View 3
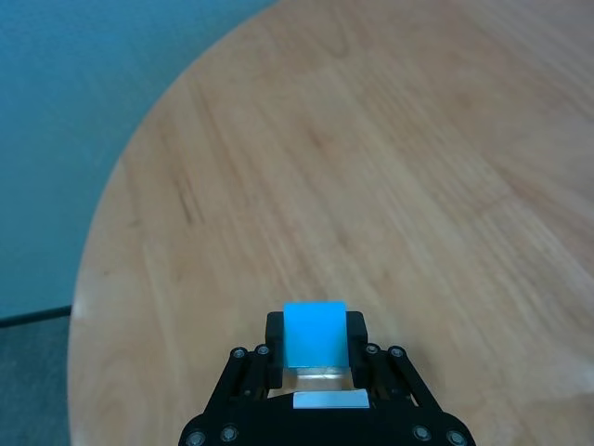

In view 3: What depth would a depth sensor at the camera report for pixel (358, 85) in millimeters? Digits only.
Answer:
282
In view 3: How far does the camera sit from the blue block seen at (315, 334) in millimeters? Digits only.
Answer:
164
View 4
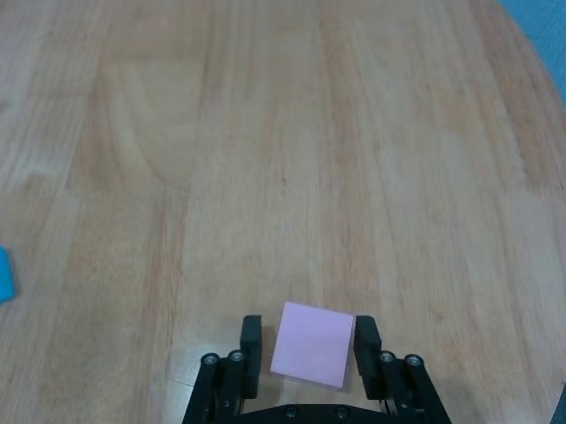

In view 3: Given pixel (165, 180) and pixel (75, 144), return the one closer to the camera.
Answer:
pixel (165, 180)
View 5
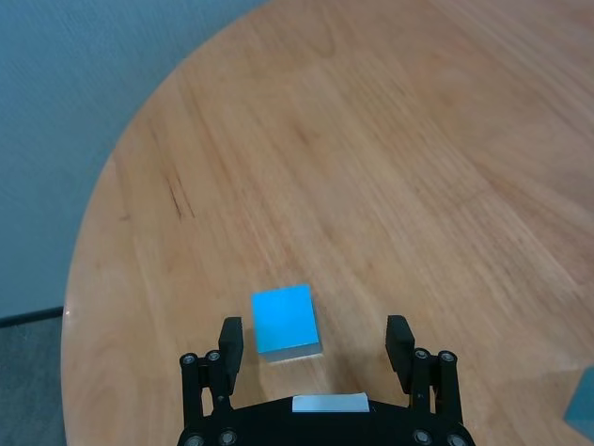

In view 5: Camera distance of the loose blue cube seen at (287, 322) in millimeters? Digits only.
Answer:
180
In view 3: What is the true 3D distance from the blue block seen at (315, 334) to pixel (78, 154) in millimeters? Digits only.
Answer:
510
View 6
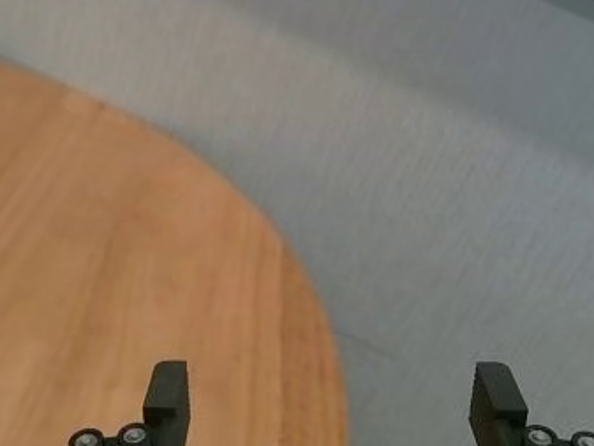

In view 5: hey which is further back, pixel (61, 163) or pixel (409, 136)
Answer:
pixel (61, 163)
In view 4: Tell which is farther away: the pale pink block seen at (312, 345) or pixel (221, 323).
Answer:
pixel (221, 323)
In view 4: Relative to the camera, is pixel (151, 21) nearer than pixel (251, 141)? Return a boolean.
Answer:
False
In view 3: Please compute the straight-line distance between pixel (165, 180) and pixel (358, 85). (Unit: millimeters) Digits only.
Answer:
163
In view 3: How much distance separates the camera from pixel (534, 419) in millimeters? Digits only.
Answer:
168
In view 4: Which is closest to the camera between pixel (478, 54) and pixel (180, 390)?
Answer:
pixel (180, 390)
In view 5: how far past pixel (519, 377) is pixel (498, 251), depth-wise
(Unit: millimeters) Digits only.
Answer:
33
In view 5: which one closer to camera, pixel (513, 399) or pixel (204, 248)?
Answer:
pixel (513, 399)
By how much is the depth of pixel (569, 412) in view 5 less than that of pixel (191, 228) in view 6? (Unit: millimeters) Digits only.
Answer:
299
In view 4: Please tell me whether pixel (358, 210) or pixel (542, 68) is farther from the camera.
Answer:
pixel (542, 68)
